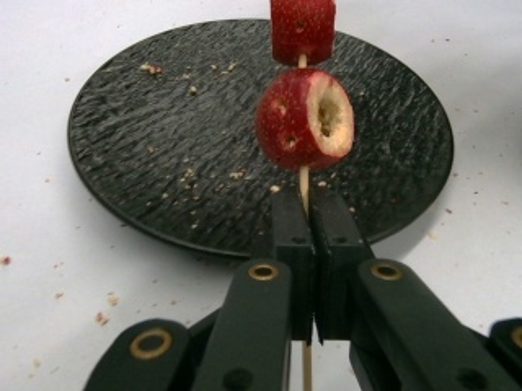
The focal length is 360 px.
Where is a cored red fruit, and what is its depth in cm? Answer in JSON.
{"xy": [304, 116], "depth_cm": 8.0}
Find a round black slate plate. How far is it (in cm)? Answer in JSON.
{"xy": [175, 168], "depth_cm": 17.7}
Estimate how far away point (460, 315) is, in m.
0.148
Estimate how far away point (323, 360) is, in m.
0.129
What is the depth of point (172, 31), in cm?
25.0
